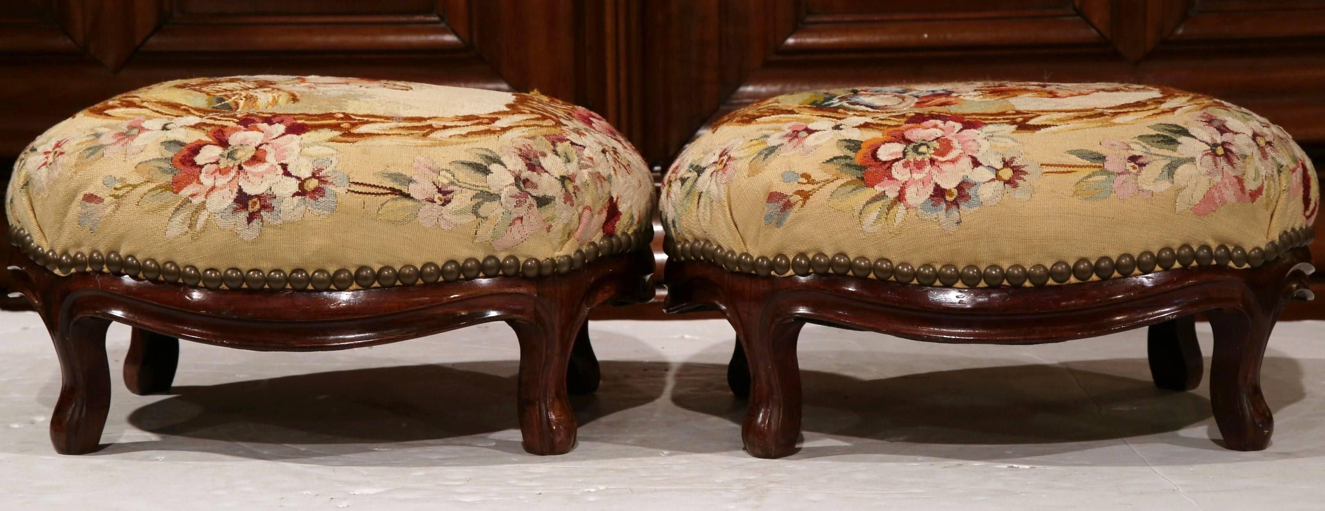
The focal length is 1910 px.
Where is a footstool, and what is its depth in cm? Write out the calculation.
Pixel: (990, 230)
Edges: (667, 225), (1308, 230)
Size in pixels = √((1308 − 667)² + (230 − 225)²) = 641 px
True size ≈ 35.6 cm
Depth = focal length × true size / size in pixels = 1910 × 35.6 / 641 = 106.1 cm
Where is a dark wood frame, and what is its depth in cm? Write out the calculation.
Pixel: (1003, 322)
Edges: (669, 311), (1311, 295)
Size in pixels = √((1311 − 669)² + (311 − 295)²) = 642 px
True size ≈ 36.4 cm
Depth = focal length × true size / size in pixels = 1910 × 36.4 / 642 = 108.3 cm
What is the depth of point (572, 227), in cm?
109.6
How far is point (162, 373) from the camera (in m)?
1.291
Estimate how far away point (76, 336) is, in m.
1.111
